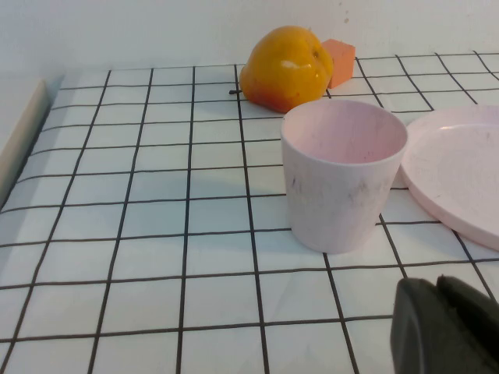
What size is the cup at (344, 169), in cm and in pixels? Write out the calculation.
Real size ≈ 10.2 cm
Opposite edges: (344, 100), (344, 251)
Apparent size = 251 - 100 = 151 px
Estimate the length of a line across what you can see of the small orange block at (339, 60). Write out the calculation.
Real size ≈ 4.3 cm
Opposite edges: (337, 41), (343, 81)
Apparent size = sqrt((343 - 337)^2 + (81 - 41)^2) = 40 px
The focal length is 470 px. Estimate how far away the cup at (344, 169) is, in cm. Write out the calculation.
Distance = focal length * real size / apparent size = 470 * 10.2 / 151 = 31.7 cm
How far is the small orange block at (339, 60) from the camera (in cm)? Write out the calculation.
Distance = focal length * real size / apparent size = 470 * 4.3 / 40 = 50.5 cm
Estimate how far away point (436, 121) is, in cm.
44.4
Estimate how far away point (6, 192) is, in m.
0.411
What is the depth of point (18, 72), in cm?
54.5
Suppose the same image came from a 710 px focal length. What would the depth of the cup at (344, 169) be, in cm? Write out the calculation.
Distance = focal length * real size / apparent size = 710 * 10.2 / 151 = 48.0 cm
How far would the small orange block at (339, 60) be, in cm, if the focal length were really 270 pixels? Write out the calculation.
Distance = focal length * real size / apparent size = 270 * 4.3 / 40 = 29.0 cm
